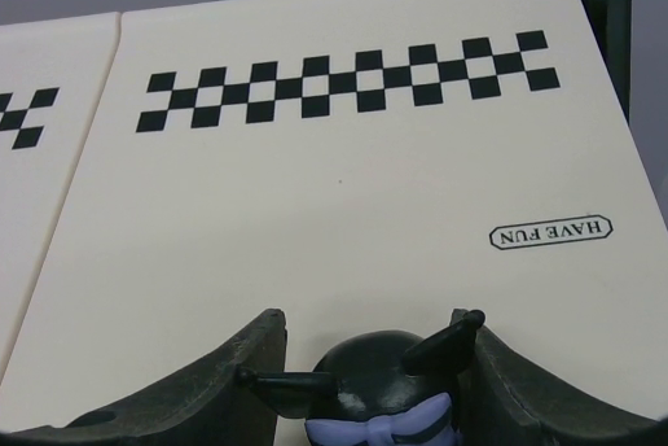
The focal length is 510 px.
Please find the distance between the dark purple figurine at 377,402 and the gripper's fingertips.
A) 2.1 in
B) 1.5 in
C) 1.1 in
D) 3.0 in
B
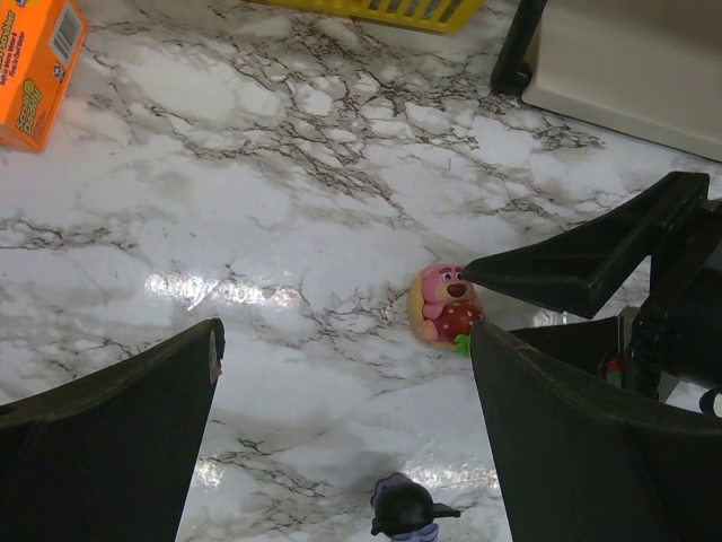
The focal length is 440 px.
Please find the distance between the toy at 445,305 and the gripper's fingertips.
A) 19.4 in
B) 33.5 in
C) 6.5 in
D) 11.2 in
C
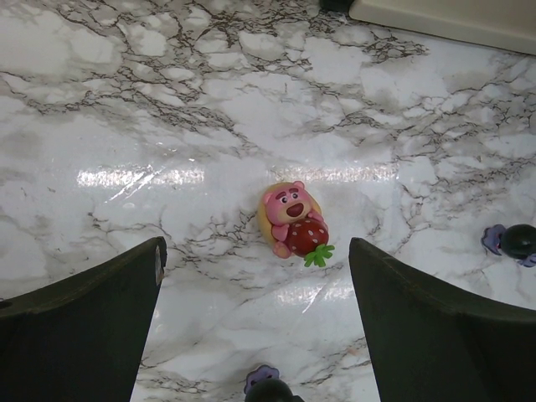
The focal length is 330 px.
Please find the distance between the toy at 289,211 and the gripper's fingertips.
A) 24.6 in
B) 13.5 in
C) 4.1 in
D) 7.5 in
C
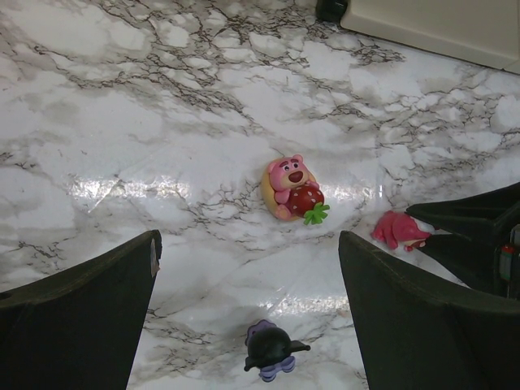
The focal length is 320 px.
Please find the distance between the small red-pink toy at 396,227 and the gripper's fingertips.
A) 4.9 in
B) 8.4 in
B
